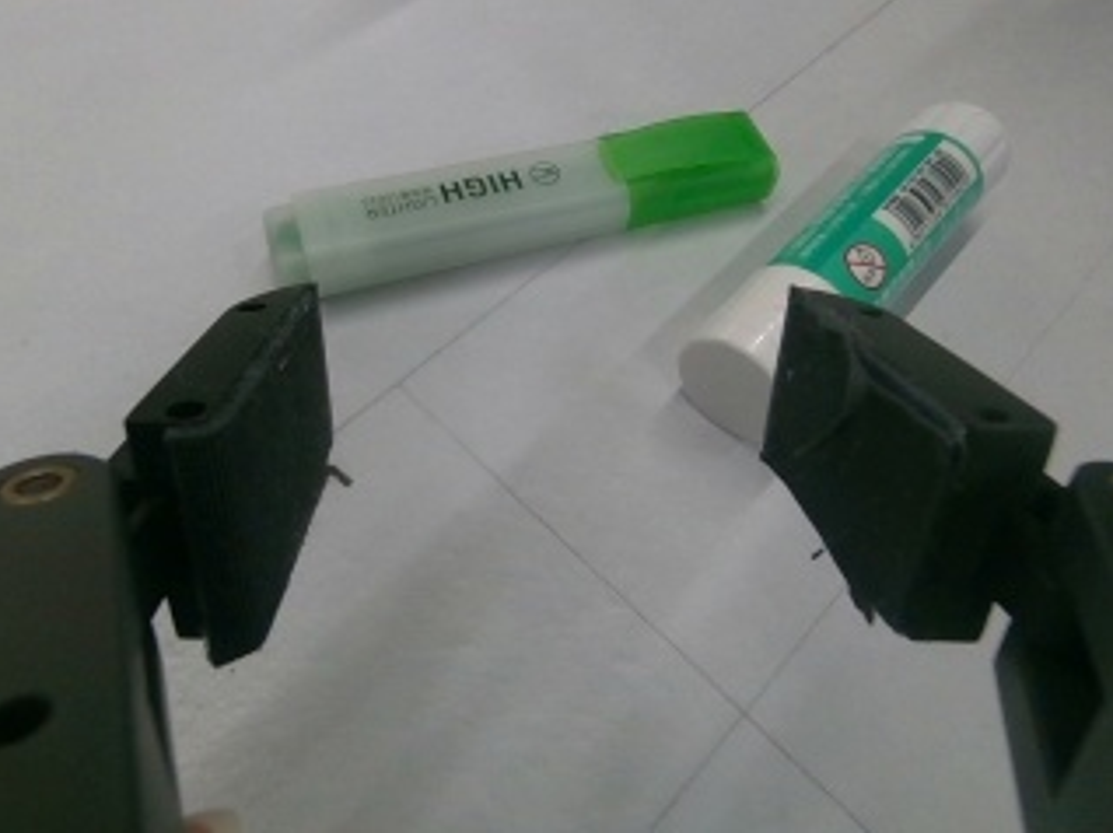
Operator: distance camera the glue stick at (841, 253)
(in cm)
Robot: Approximately 15.0 cm.
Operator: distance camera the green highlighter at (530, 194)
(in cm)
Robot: Approximately 17.2 cm.
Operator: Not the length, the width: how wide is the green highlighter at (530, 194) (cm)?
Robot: I'd say 2.3 cm.
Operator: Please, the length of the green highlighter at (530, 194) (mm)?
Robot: My estimate is 118 mm.
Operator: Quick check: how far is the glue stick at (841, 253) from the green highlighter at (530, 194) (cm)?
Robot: Around 6.7 cm, point to point.
